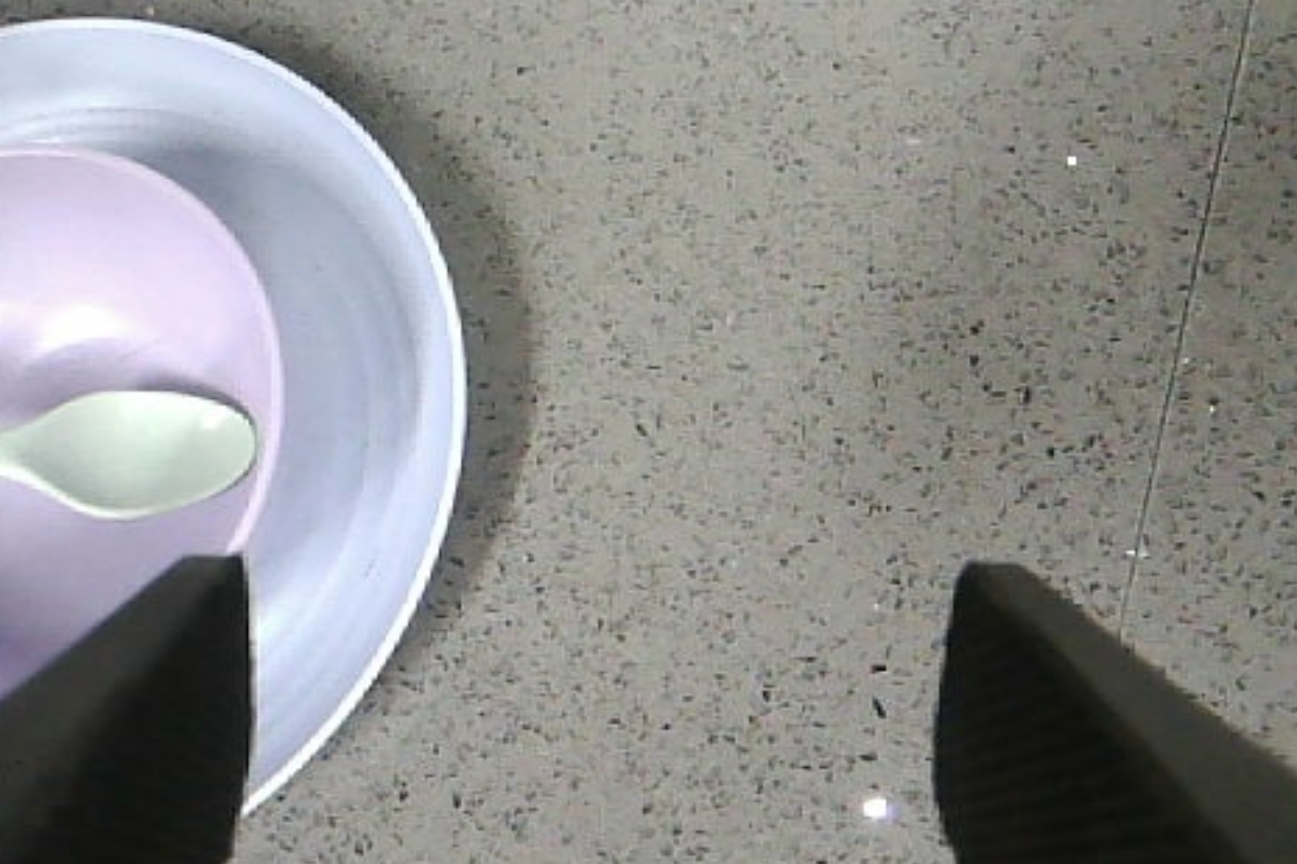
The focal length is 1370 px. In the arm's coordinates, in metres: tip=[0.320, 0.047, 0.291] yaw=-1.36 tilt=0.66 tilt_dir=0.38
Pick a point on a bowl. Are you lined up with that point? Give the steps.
Bowl: at (180, 104)
Where the gripper would land if lowered straight down: (704, 693)
Gap right in the picture ≈ -0.145 m
Gap up in the picture ≈ 0.157 m
Picture right, in the arm's axes = (cos(yaw), sin(yaw)) = (cos(-1.36), sin(-1.36)) = (0.209, -0.978)
Picture up, in the arm's axes = (-sin(yaw), cos(yaw)) = (0.978, 0.209)
Move = gap right × picture right + gap up × picture up = -0.145 × (0.209, -0.978) + 0.157 × (0.978, 0.209) = (0.123, 0.175) m
Goal = tip + move = (0.320, 0.047) + (0.123, 0.175) = (0.443, 0.222) m
Distance to move = √(0.123² + 0.175²) = 0.214 m
Lined up (within 0.02 m)? 0.214 ≥ 0.02, so no
